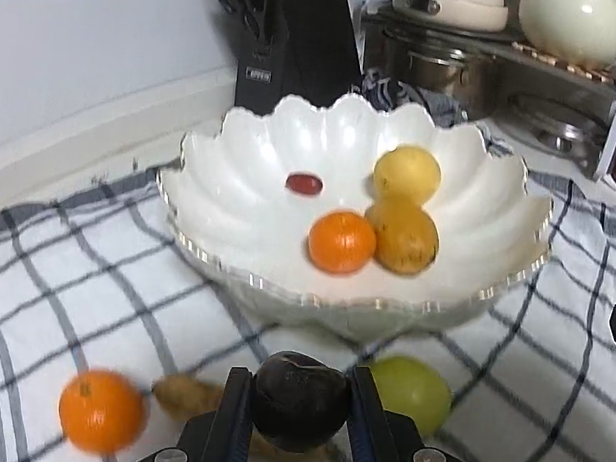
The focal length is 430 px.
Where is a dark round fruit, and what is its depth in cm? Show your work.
Location: (302, 399)
Edge pixels: (254, 383), (341, 425)
Size in pixels = √((341 − 254)² + (425 − 383)²) = 97 px
Real size ≈ 2.6 cm
Depth = focal length × real size / size in pixels = 430 × 2.6 / 97 = 11.5 cm
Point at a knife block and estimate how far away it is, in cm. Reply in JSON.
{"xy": [309, 58], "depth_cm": 45.6}
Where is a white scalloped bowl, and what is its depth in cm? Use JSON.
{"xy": [240, 227], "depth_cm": 33.7}
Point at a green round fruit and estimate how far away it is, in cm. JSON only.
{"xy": [409, 387], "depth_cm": 19.4}
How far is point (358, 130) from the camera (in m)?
0.405
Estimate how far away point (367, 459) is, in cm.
8.0
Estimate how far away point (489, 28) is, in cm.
48.3
